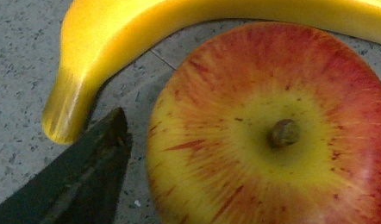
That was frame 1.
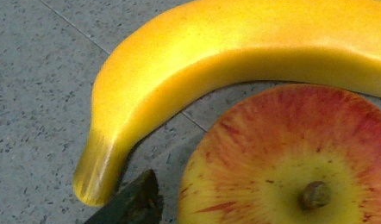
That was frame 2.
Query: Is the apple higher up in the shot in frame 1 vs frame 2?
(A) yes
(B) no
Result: A
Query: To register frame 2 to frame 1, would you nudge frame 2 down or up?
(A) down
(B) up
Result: B
